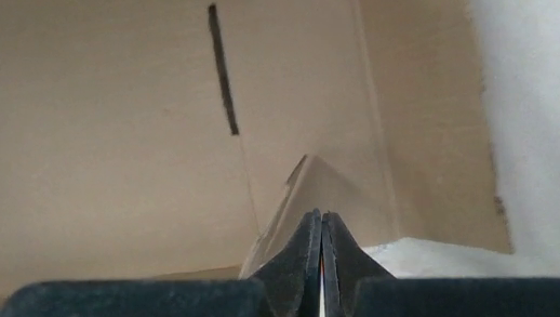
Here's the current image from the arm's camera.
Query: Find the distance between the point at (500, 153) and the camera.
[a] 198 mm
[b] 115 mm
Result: a
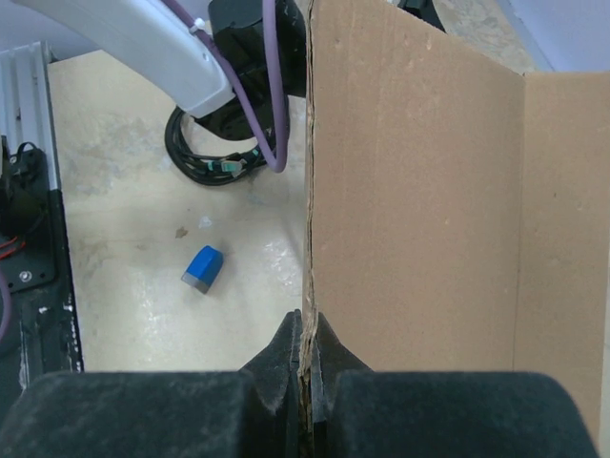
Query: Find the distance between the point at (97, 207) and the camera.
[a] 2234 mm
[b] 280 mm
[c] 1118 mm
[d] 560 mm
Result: d
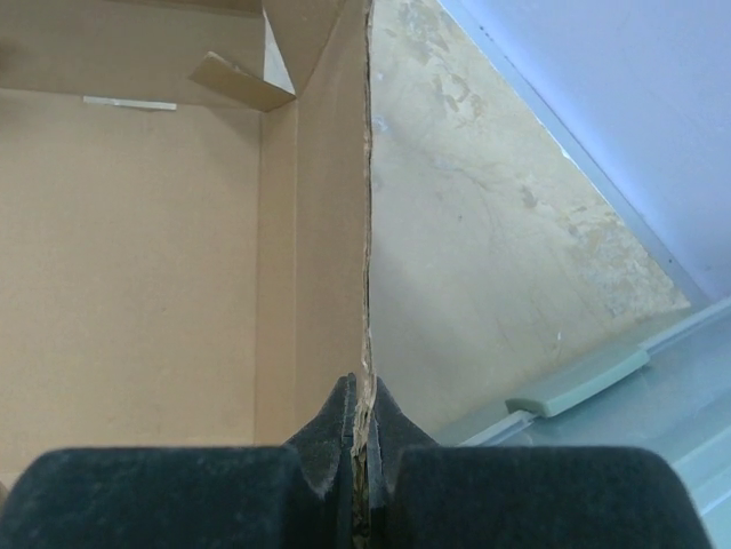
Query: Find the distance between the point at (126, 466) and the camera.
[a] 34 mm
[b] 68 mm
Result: a
